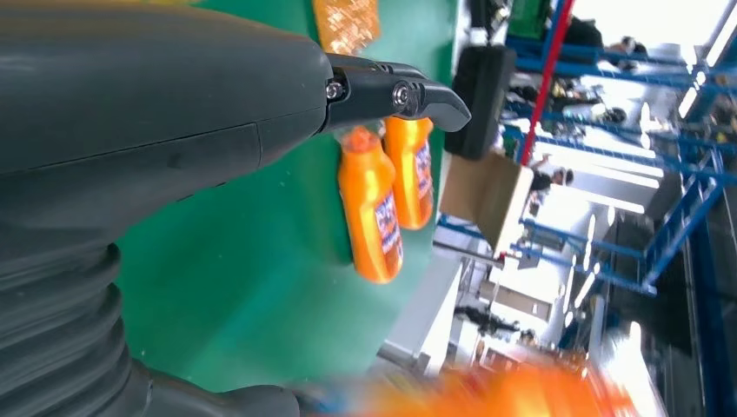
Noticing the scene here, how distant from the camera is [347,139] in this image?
47.9cm

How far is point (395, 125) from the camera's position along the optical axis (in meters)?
0.583
